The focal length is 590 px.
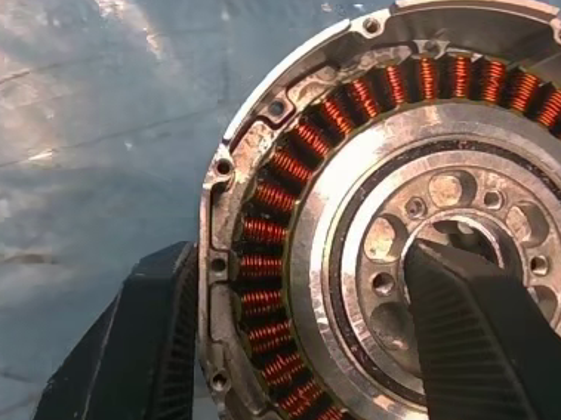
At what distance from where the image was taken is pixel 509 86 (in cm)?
10.8

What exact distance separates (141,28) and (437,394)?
0.086m

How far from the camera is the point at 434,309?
0.300 ft

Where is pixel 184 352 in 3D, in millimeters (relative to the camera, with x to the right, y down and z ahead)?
(-13, 19, 78)

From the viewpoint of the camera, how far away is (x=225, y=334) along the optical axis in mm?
98

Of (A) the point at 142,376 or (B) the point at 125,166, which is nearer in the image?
(A) the point at 142,376

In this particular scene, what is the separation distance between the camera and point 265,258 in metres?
0.100

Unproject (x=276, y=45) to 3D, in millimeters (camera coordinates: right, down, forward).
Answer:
(-1, -35, 125)

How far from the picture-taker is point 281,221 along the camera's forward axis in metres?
0.100

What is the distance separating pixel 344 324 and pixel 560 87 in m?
0.060

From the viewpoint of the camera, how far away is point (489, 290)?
0.081 metres

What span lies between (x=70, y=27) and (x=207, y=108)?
0.031 metres

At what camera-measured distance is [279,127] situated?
100 millimetres

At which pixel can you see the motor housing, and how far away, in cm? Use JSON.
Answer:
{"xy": [464, 120], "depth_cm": 10.5}

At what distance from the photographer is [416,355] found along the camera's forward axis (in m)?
0.103
